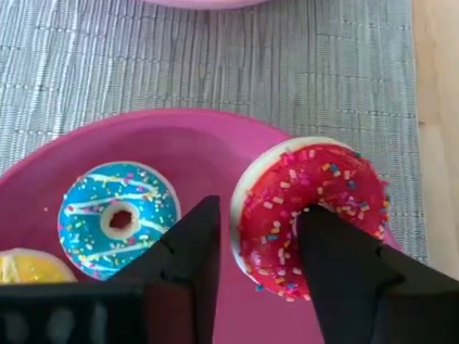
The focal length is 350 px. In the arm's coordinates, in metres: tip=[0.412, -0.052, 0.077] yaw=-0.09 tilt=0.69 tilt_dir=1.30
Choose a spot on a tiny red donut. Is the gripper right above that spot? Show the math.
Tiny red donut: pixel (309, 170)
Spot straight below the gripper: (264, 213)
Gap right in the picture ~ 0.007 m
Gap up in the picture ~ 0.009 m
Picture right, in the arm's axes = (cos(yaw), sin(yaw)) = (cos(-0.09), sin(-0.09)) = (0.996, -0.090)
Picture up, in the arm's axes = (-sin(yaw), cos(yaw)) = (0.090, 0.996)
Move = gap right * picture right + gap up * picture up = 0.007 * (0.996, -0.090) + 0.009 * (0.090, 0.996) = (0.008, 0.008) m
Goal = tip + move = (0.412, -0.052) + (0.008, 0.008) = (0.420, -0.044) m
Length of the move = sqrt(0.008**2 + 0.008**2) = 0.011 m
Lined up (within 0.02 m)? 0.011 < 0.02, so yes
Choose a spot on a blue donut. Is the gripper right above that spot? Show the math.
Blue donut: pixel (122, 188)
Spot straight below the gripper: (264, 213)
Gap right in the picture ~ -0.051 m
Gap up in the picture ~ 0.016 m
Picture right, in the arm's axes = (cos(yaw), sin(yaw)) = (cos(-0.09), sin(-0.09)) = (0.996, -0.090)
Picture up, in the arm's axes = (-sin(yaw), cos(yaw)) = (0.090, 0.996)
Move = gap right * picture right + gap up * picture up = -0.051 * (0.996, -0.090) + 0.016 * (0.090, 0.996) = (-0.049, 0.021) m
Goal = tip + move = (0.412, -0.052) + (-0.049, 0.021) = (0.363, -0.031) m
Length of the move = sqrt((-0.049)**2 + 0.021**2) = 0.053 m
Lined up (within 0.02 m)? 0.053 >= 0.02, so no
